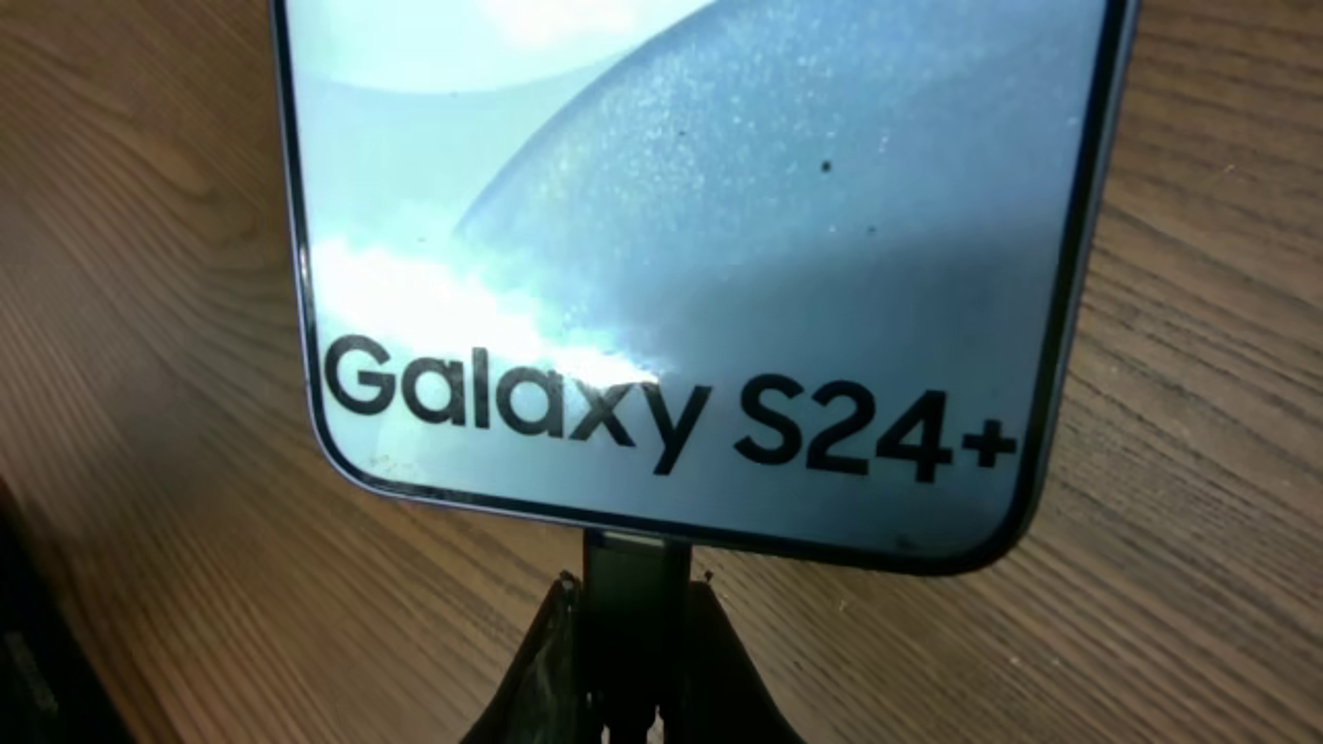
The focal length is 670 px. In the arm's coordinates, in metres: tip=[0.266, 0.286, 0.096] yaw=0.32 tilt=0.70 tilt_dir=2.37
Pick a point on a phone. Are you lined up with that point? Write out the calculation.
Phone: at (691, 224)
Spot straight below the gripper: (788, 553)
Offset right in the image ≈ 0.019 m (measured parallel to the ground, though from here the point appears left of the landing spot)
Offset up in the image ≈ 0.040 m
Image right, in the arm's axes = (cos(yaw), sin(yaw)) = (cos(0.32), sin(0.32)) = (0.949, 0.315)
Image up, in the arm's axes = (-sin(yaw), cos(yaw)) = (-0.315, 0.949)
Move = offset right × image right + offset up × image up = 0.019 × (0.949, 0.315) + 0.040 × (-0.315, 0.949) = (0.005, 0.044) m
New position = tip + move = (0.266, 0.286) + (0.005, 0.044) = (0.271, 0.330) m
Distance to move = √(0.005² + 0.044²) = 0.044 m
Lined up (within 0.02 m)? 0.044 ≥ 0.02, so no
